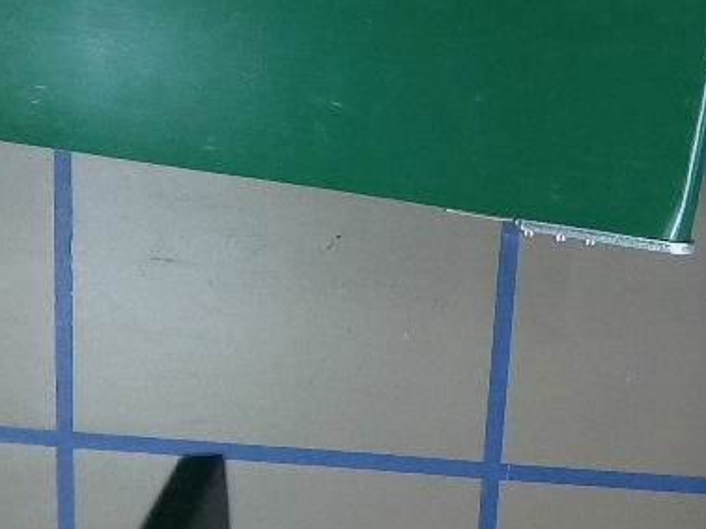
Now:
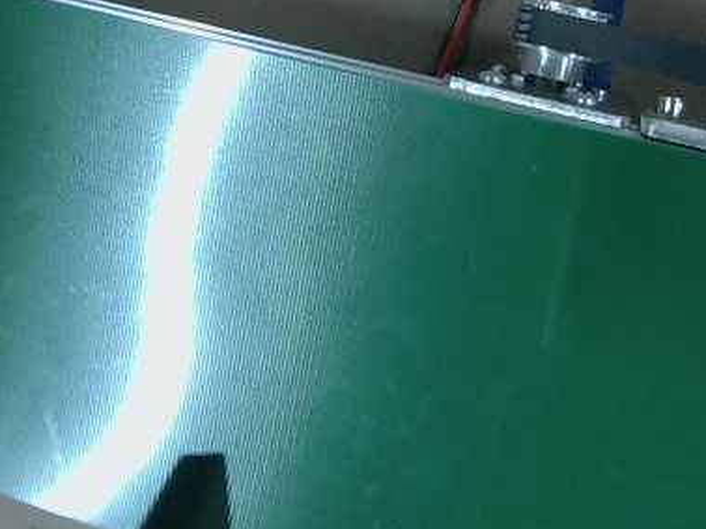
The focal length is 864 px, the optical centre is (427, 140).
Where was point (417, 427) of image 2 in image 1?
[453, 80]
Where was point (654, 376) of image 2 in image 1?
[593, 26]
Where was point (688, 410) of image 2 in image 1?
[614, 44]
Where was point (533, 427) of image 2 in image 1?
[524, 69]
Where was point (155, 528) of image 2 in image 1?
on the gripper
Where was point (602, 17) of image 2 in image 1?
out of view
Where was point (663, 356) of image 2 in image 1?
[597, 13]
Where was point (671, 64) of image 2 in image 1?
out of view
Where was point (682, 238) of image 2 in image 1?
out of view
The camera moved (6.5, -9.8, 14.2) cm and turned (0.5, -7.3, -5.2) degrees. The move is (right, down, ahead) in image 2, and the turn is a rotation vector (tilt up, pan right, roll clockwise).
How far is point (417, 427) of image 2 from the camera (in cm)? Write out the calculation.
In image 1: (453, 80)
Lens distortion: small
With the camera's turn undone = (453, 80) rotated by (-0.5, 7.3, 5.2) degrees = (569, 95)
Parallax in y = 95 − 427 = -332 px
Pixels from centre = 95 − 140 = -45 px
Depth = (focal length × move down − pixels from centre × move ahead) ÷ parallax = (864 × (-9.8) − (-45) × 14.2) ÷ (-332) = (-8467.2 − (-639)) ÷ (-332) = -7828.2 ÷ (-332) = 23.6 cm
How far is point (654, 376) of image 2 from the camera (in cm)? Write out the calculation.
In image 1: (593, 26)
Lens distortion: small
With the camera's turn undone = (593, 26) rotated by (-0.5, 7.3, 5.2) degrees = (720, 51)
Parallax in y = 51 − 376 = -325 px
Pixels from centre = 51 − 140 = -89 px
Depth = (focal length × move down − pixels from centre × move ahead) ÷ parallax = (864 × (-9.8) − (-89) × 14.2) ÷ (-325) = (-8467.2 − (-1263.8)) ÷ (-325) = -7203.4 ÷ (-325) = 22.2 cm
